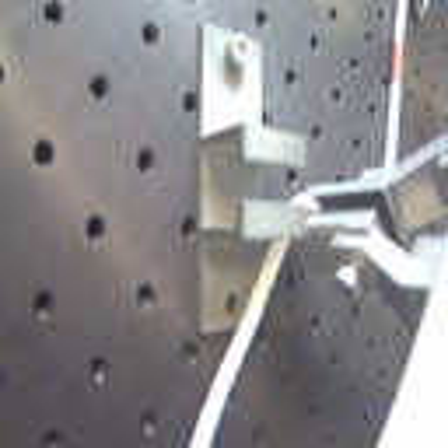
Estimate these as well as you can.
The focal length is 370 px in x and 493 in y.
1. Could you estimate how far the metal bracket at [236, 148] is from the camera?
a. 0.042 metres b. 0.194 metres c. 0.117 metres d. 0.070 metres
c. 0.117 metres
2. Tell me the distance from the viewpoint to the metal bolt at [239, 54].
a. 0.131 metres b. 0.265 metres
a. 0.131 metres
